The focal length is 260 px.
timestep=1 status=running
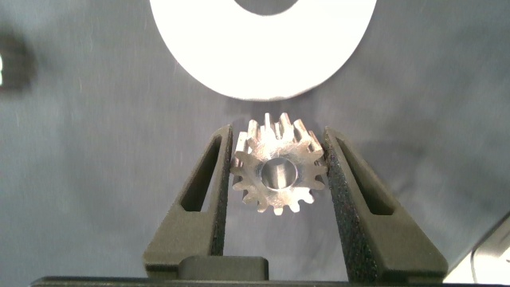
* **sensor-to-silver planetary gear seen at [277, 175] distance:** 11.7 centimeters
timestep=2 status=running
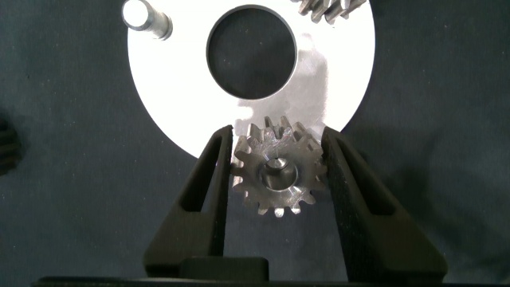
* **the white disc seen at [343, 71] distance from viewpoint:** 14.5 centimeters
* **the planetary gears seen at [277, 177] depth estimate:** 11.5 centimeters
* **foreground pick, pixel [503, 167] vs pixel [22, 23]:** pixel [22, 23]
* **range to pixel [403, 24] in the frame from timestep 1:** 16.6 centimeters
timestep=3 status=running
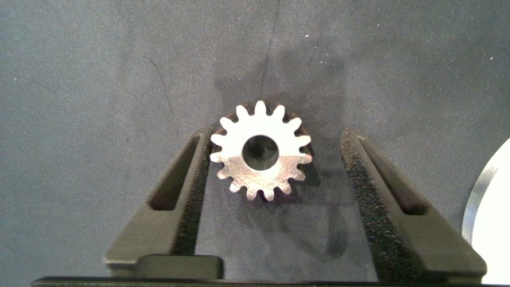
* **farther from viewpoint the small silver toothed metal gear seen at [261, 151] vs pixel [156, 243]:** the small silver toothed metal gear seen at [261, 151]
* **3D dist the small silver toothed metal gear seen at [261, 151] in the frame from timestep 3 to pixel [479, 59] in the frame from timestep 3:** 10.8 centimeters
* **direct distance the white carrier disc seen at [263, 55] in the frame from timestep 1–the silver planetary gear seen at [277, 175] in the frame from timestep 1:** 8.3 centimeters
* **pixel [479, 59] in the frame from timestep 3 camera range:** 11.7 centimeters
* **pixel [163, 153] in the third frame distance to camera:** 13.4 centimeters
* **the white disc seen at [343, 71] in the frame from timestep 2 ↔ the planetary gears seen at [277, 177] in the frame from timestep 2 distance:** 7.4 centimeters
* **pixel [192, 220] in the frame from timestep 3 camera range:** 8.3 centimeters
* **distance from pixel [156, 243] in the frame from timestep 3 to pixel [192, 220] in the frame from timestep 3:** 1.7 centimeters
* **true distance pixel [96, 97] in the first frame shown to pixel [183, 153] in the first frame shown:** 6.9 centimeters
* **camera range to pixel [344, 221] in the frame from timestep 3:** 13.6 centimeters
